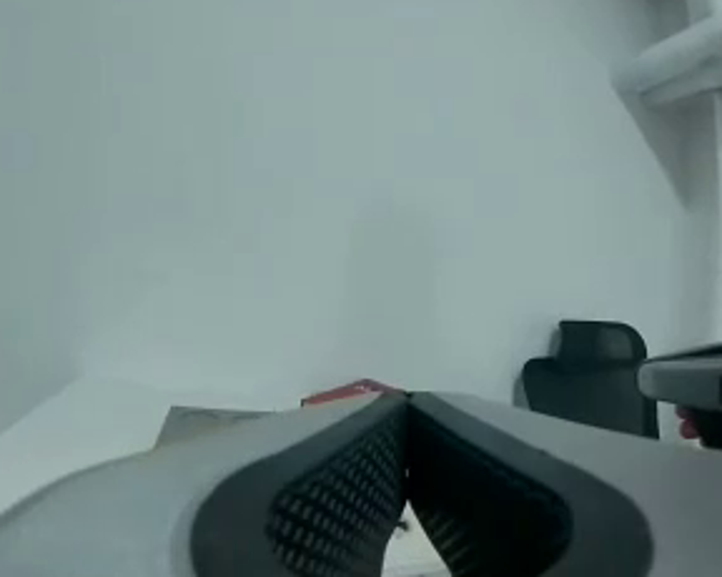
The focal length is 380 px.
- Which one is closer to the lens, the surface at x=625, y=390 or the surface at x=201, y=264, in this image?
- The surface at x=201, y=264
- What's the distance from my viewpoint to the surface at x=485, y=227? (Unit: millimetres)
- 1133 millimeters
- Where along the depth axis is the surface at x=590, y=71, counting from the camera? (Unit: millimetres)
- 1164 millimeters
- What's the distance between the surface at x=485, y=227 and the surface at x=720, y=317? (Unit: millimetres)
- 984 millimeters
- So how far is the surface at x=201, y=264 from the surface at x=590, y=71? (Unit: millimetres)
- 1542 millimeters
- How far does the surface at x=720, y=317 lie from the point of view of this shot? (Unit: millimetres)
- 1065 millimeters
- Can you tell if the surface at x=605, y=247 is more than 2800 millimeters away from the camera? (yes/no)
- No
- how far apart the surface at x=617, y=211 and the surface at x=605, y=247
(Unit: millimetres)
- 159 millimeters
